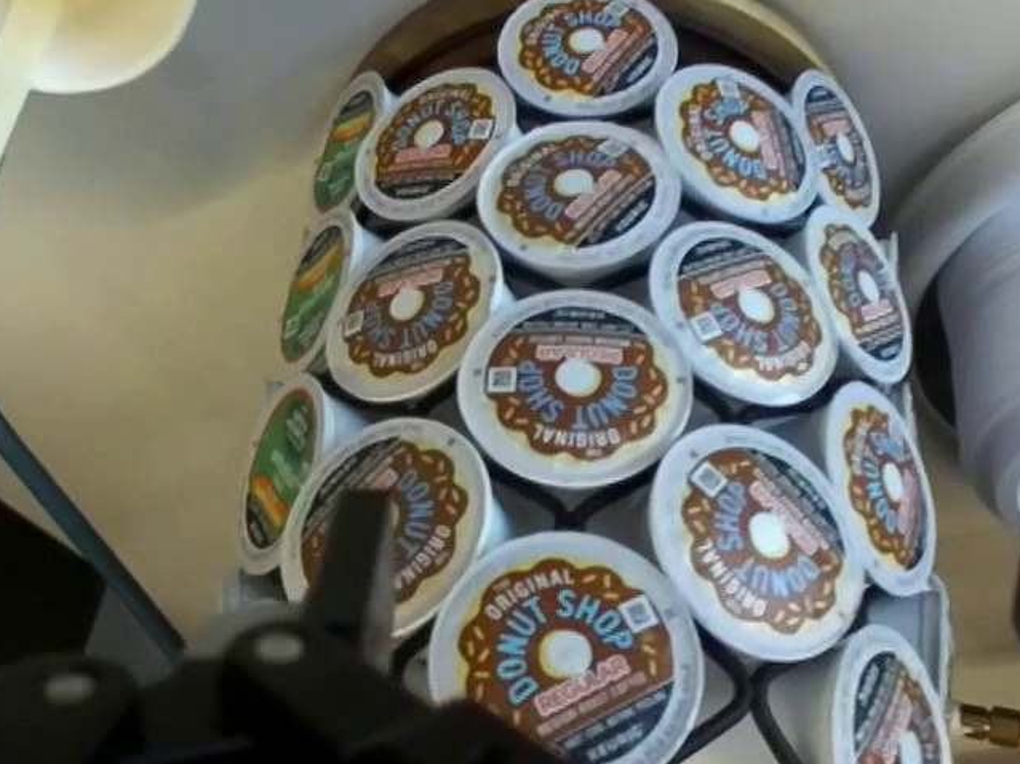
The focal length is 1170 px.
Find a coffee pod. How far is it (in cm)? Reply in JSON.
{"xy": [566, 638], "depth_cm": 22.1}
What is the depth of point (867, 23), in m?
0.38
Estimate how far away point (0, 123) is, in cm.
27.6
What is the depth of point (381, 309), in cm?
28.7
